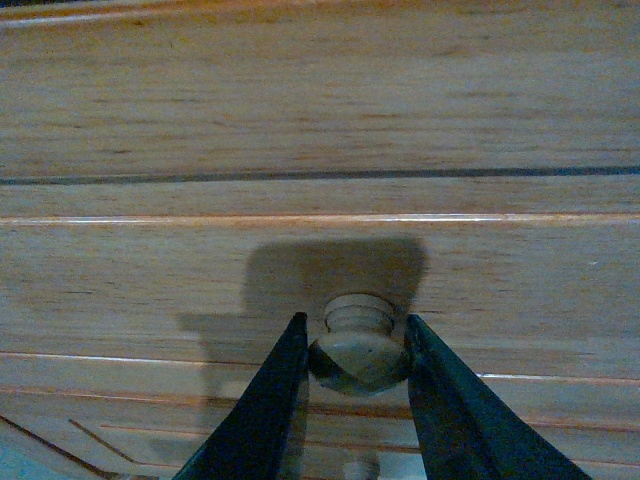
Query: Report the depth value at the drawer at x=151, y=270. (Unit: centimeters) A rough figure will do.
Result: About 10 centimeters.
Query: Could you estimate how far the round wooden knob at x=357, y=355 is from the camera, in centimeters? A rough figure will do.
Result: About 9 centimeters.
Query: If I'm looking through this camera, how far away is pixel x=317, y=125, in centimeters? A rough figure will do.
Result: About 7 centimeters.
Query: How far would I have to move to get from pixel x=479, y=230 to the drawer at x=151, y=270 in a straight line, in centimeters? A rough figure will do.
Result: About 8 centimeters.
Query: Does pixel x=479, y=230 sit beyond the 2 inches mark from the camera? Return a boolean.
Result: True
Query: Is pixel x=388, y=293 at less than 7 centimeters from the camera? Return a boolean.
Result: False
